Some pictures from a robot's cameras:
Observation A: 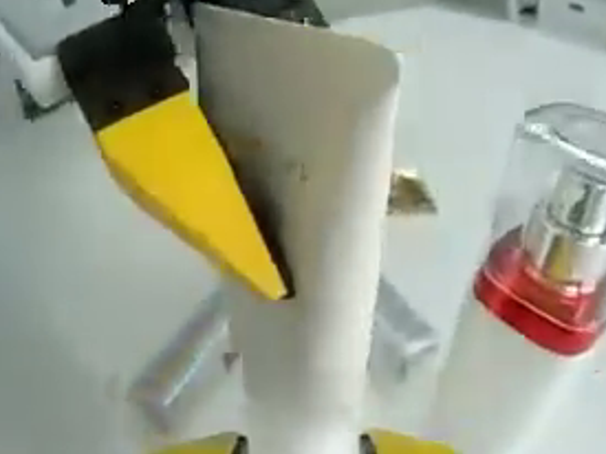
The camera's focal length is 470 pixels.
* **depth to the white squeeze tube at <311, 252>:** 9 cm
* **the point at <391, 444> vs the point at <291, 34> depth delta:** 2 cm
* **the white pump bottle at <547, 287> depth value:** 10 cm
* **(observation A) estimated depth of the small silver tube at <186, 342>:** 22 cm
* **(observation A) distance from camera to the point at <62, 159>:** 45 cm
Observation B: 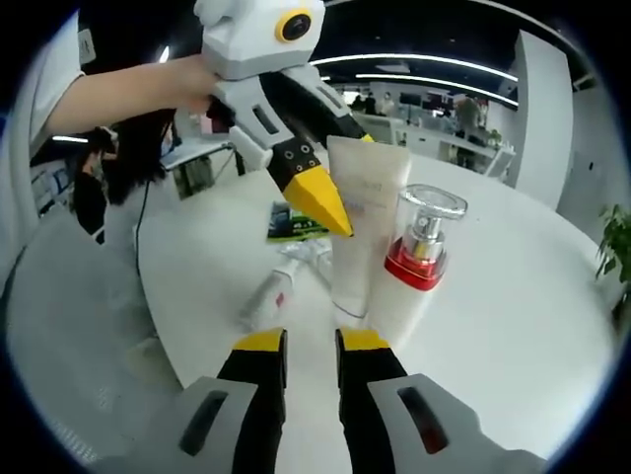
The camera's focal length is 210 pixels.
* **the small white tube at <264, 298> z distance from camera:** 22 cm
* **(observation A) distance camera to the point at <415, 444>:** 10 cm
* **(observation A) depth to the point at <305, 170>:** 9 cm
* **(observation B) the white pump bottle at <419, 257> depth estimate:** 11 cm
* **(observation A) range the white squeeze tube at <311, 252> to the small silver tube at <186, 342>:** 15 cm
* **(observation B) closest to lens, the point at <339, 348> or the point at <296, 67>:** the point at <339, 348>
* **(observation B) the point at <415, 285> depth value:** 11 cm
